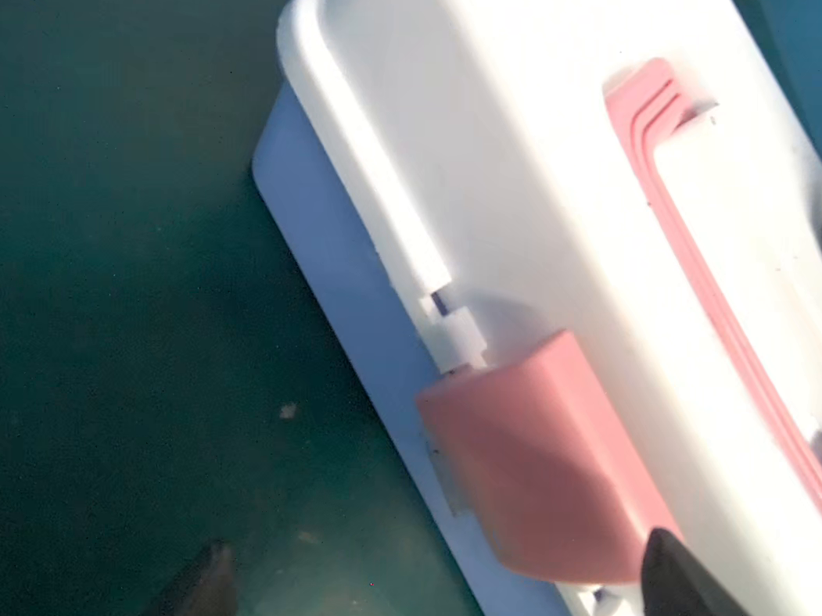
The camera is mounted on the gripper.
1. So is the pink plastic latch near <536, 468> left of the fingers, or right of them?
right
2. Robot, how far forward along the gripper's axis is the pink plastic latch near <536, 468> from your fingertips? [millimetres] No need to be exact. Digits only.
15
